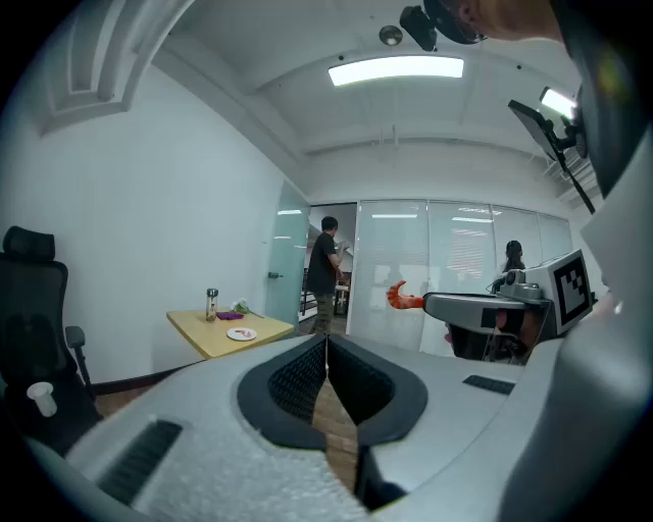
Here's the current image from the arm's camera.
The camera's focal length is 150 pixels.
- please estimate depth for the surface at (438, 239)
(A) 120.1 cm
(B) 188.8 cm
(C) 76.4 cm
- B
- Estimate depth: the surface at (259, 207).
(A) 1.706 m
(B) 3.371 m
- A
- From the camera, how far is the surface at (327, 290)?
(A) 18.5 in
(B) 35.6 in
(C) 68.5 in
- C
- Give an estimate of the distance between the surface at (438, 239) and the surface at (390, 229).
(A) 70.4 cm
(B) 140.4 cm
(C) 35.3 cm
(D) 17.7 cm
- A
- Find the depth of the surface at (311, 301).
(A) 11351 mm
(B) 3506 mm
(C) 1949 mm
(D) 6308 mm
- B
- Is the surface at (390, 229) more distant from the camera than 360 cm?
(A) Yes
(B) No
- B
